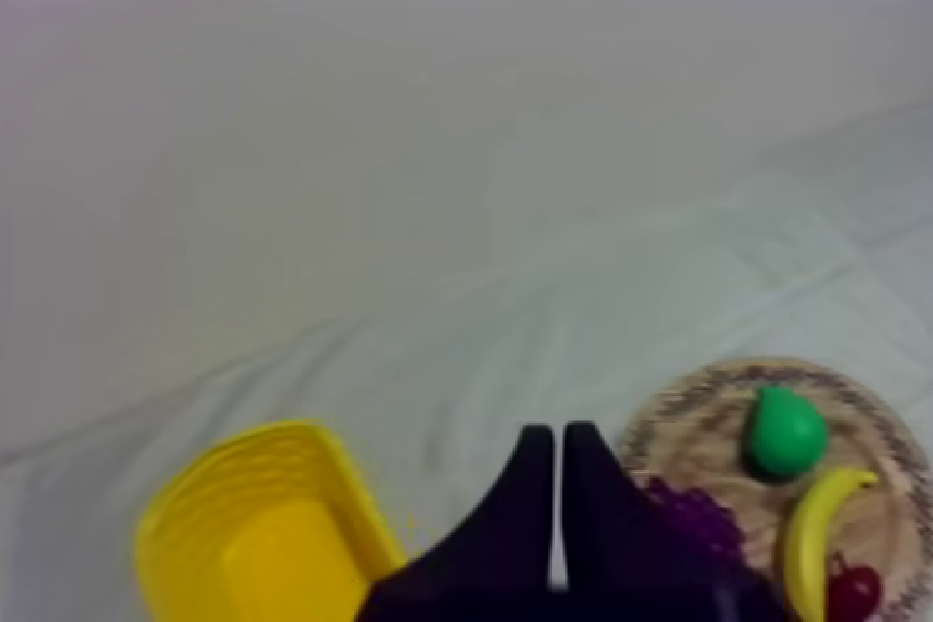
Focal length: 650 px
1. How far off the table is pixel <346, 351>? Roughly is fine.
0 mm
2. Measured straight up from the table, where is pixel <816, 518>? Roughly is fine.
35 mm
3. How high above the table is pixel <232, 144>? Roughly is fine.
244 mm
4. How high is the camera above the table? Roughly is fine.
526 mm
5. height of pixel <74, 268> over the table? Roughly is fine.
197 mm
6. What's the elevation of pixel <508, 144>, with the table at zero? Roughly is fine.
142 mm
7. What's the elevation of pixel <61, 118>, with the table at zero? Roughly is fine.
332 mm
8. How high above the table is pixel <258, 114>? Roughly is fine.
262 mm
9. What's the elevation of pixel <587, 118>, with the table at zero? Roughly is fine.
143 mm
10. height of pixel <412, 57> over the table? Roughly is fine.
265 mm
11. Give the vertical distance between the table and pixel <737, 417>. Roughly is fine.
0 mm
